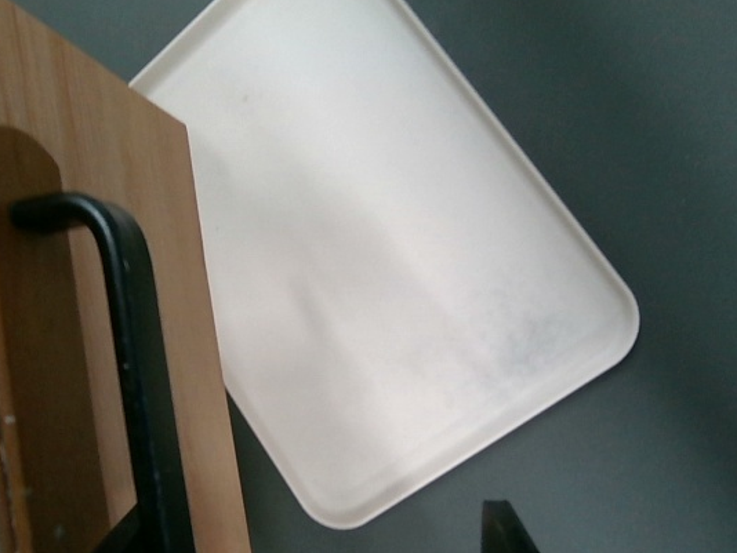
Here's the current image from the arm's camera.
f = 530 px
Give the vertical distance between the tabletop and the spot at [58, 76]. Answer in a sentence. It's 232 mm up.
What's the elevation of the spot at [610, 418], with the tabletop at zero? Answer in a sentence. Its height is 0 mm.
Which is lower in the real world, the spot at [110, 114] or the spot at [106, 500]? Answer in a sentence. It's the spot at [110, 114].
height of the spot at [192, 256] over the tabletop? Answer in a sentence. Its height is 169 mm.
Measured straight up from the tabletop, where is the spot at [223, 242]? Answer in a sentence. Its height is 0 mm.
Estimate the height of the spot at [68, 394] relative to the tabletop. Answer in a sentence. Its height is 253 mm.
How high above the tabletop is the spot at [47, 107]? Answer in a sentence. It's 239 mm up.
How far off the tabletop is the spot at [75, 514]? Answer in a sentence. Its height is 260 mm.
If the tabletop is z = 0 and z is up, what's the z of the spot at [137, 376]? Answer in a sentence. It's 269 mm up.
